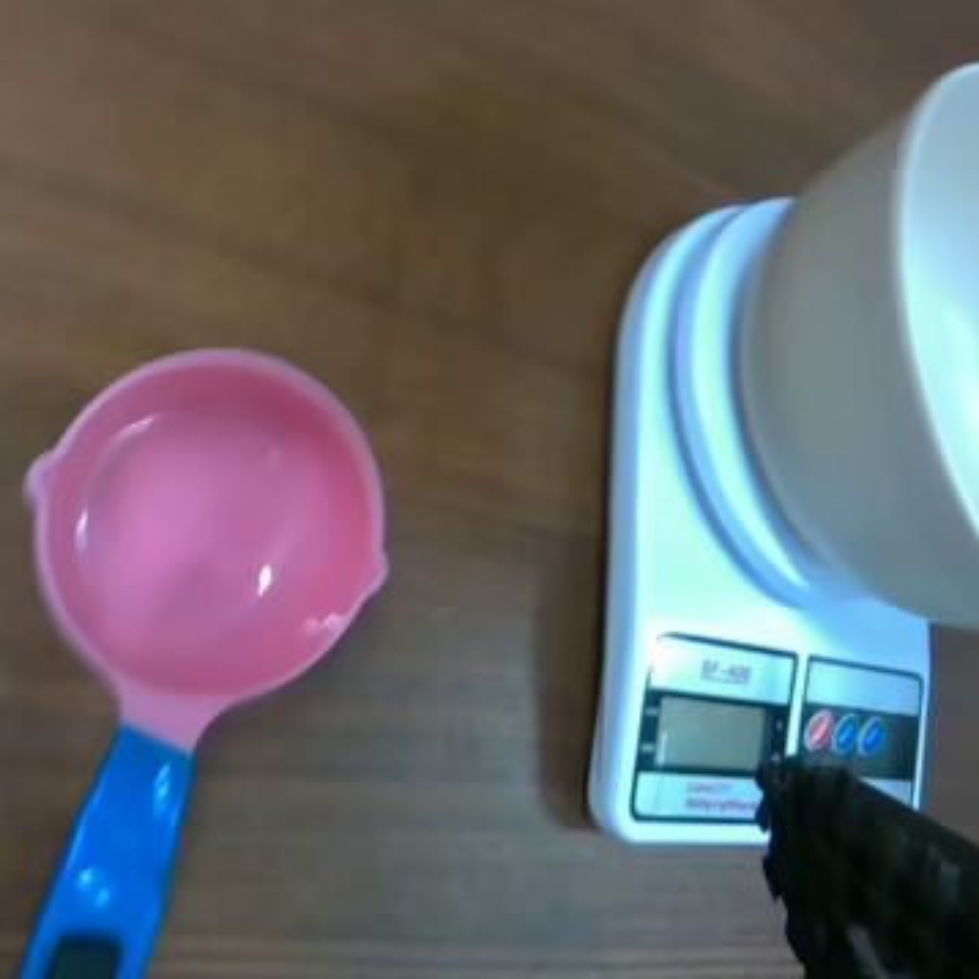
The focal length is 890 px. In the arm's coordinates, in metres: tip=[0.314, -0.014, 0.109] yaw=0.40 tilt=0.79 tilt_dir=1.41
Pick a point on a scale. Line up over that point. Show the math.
Scale: pixel (764, 663)
Spot straight below the gripper: (144, 734)
Error right in the picture ≈ 0.199 m
Error up in the picture ≈ 0.016 m
Picture right, in the arm's axes = (cos(yaw), sin(yaw)) = (cos(0.40), sin(0.40)) = (0.921, 0.389)
Picture up, in the arm's axes = (-sin(yaw), cos(yaw)) = (-0.389, 0.921)
Move = error right × picture right + error up × picture up = 0.199 × (0.921, 0.389) + 0.016 × (-0.389, 0.921) = (0.177, 0.092) m
New position = tip + move = (0.314, -0.014) + (0.177, 0.092) = (0.491, 0.078) m
Distance to move = √(0.177² + 0.092²) = 0.199 m
Lined up before the move (within 0.02 m)? 0.199 ≥ 0.02, so no
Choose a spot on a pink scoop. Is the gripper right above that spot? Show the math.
Pink scoop: pixel (203, 496)
Spot straight below the gripper: (144, 734)
Error right in the picture ≈ 0.016 m
Error up in the picture ≈ 0.054 m
Picture right, in the arm's axes = (cos(yaw), sin(yaw)) = (cos(0.40), sin(0.40)) = (0.921, 0.389)
Picture up, in the arm's axes = (-sin(yaw), cos(yaw)) = (-0.389, 0.921)
Move = error right × picture right + error up × picture up = 0.016 × (0.921, 0.389) + 0.054 × (-0.389, 0.921) = (-0.006, 0.056) m
New position = tip + move = (0.314, -0.014) + (-0.006, 0.056) = (0.308, 0.042) m
Distance to move = √((-0.006)² + 0.056²) = 0.056 m
Lined up (within 0.02 m)? 0.056 ≥ 0.02, so no
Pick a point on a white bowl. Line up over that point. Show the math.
White bowl: pixel (969, 376)
Spot straight below the gripper: (144, 734)
Error right in the picture ≈ 0.292 m
Error up in the picture ≈ 0.120 m
Picture right, in the arm's axes = (cos(yaw), sin(yaw)) = (cos(0.40), sin(0.40)) = (0.921, 0.389)
Picture up, in the arm's axes = (-sin(yaw), cos(yaw)) = (-0.389, 0.921)
Move = error right × picture right + error up × picture up = 0.292 × (0.921, 0.389) + 0.120 × (-0.389, 0.921) = (0.222, 0.224) m
New position = tip + move = (0.314, -0.014) + (0.222, 0.224) = (0.536, 0.210) m
Distance to move = √(0.222² + 0.224²) = 0.315 m
Lined up before the move (within 0.02 m)? 0.315 ≥ 0.02, so no
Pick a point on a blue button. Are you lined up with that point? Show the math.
Blue button: pixel (849, 720)
Spot straight below the gripper: (144, 734)
Error right in the picture ≈ 0.245 m
Error up in the picture ≈ -0.003 m
Picture right, in the arm's axes = (cos(yaw), sin(yaw)) = (cos(0.40), sin(0.40)) = (0.921, 0.389)
Picture up, in the arm's axes = (-sin(yaw), cos(yaw)) = (-0.389, 0.921)
Move = error right × picture right + error up × picture up = 0.245 × (0.921, 0.389) + (-0.003) × (-0.389, 0.921) = (0.227, 0.093) m
New position = tip + move = (0.314, -0.014) + (0.227, 0.093) = (0.541, 0.079) m
Distance to move = √(0.227² + 0.093²) = 0.245 m
Lined up (within 0.02 m)? 0.245 ≥ 0.02, so no
